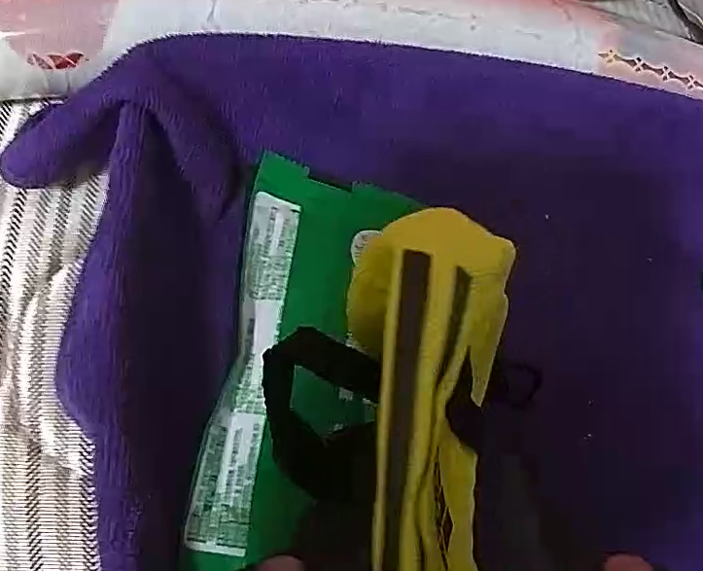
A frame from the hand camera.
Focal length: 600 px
Depth reading at the surface at (189, 202)?
15.8 centimeters.

What's the camera depth reading for the surface at (688, 340)?
18.6 centimeters.

please estimate depth for the surface at (695, 31)
27.6 centimeters.

Say which is nearer to the lens: the surface at (135, 12) or the surface at (219, 510).
The surface at (219, 510).

